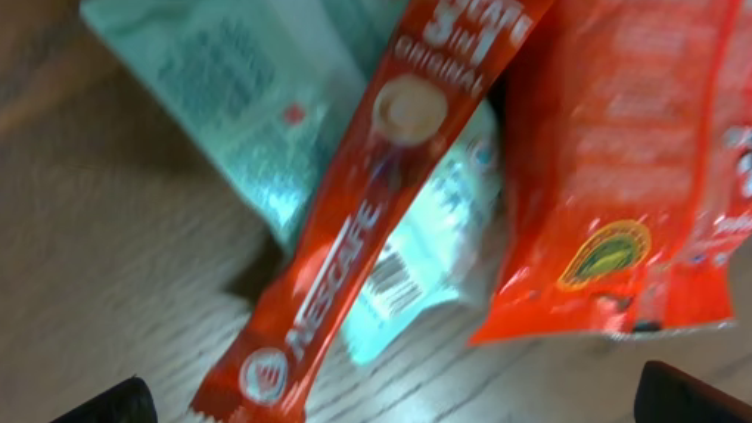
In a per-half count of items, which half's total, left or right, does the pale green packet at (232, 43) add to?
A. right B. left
B. left
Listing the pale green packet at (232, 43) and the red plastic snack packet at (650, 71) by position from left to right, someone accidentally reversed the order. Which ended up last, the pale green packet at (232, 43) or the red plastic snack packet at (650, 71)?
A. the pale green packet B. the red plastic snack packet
A. the pale green packet
